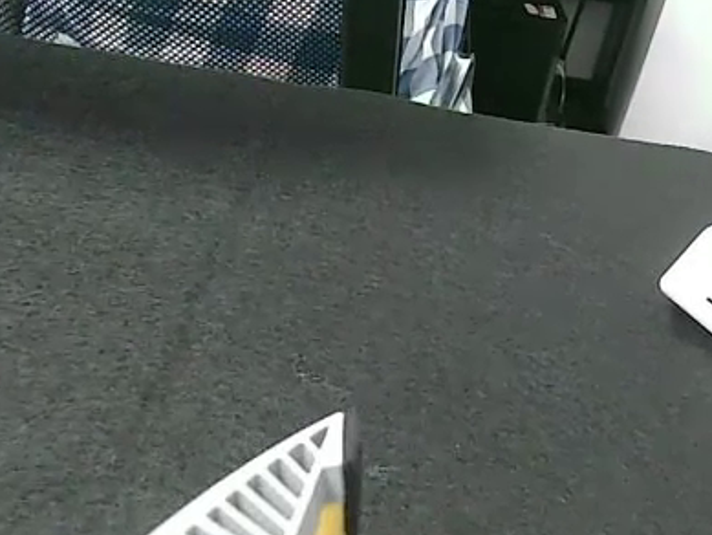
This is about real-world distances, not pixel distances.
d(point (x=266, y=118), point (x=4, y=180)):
11 cm
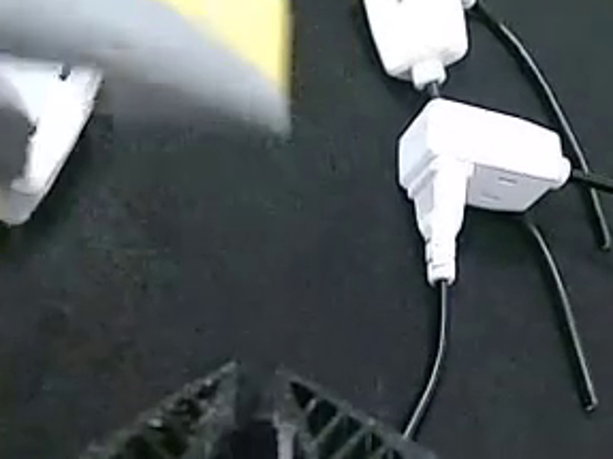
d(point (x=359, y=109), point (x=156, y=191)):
8 cm
